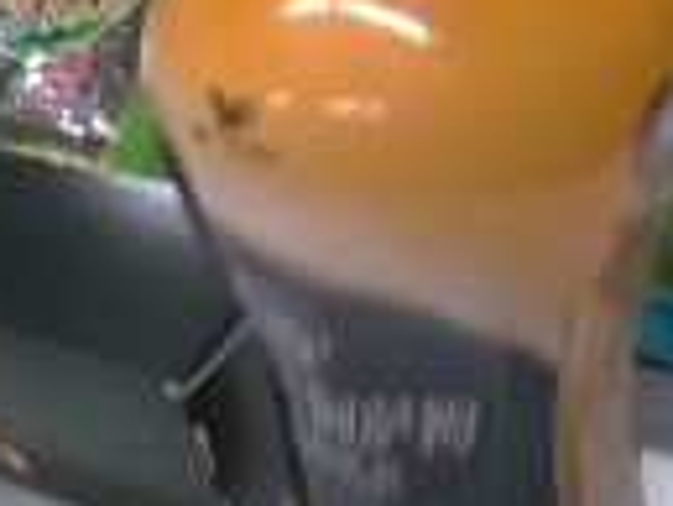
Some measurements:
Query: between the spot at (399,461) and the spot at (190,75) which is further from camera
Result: The spot at (399,461).
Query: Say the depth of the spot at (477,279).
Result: 12 centimeters.
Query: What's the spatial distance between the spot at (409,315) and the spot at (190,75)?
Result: 3 centimeters.
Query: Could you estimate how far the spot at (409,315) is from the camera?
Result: 12 centimeters.
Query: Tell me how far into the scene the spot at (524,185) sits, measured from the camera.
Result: 11 centimeters.
